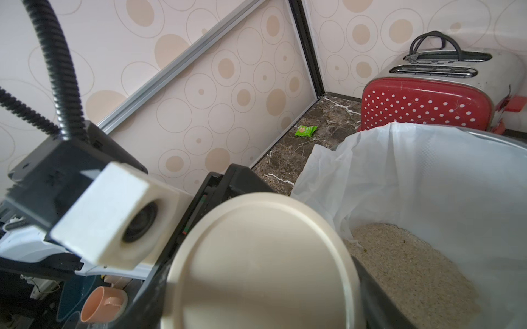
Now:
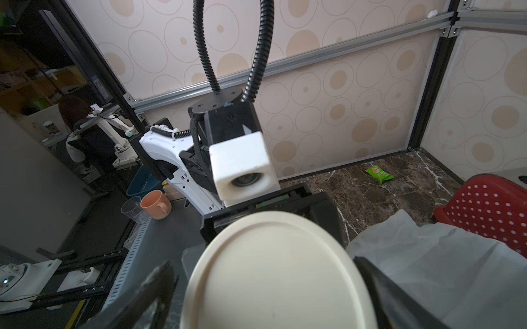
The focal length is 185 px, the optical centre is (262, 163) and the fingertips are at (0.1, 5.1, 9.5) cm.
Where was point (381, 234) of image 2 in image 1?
[308, 178]
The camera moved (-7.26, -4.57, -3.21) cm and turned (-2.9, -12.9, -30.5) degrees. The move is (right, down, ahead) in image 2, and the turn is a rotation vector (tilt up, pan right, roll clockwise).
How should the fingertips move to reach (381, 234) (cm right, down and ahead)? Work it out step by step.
Match in image 1: (308, 178)
Lens distortion: small
Corrected for the turn = (308, 178) rotated by (2.9, 12.9, 30.5) degrees = (340, 204)
Shift in x = 340 - 381 = -41 px
Pixels from centre = 340 - 262 = 78 px
Depth = (focal length * move right - pixels from centre * move ahead) / shift = (185 * (-7.26) - 78 * (-3.21)) / (-41) = (-1343.1 - (-250.38)) / (-41) = -1092.72 / (-41) = 26.7 cm
Right of the camera ~ 17.3 cm
Down from the camera ~ 9.6 cm
From the fingertips = (right, down, depth) - fingertips = (17.3, 9.6, 26.7) - (0.1, 5.1, 9.5) = (17.2, 4.5, 17.2) cm
Between the fingers? no
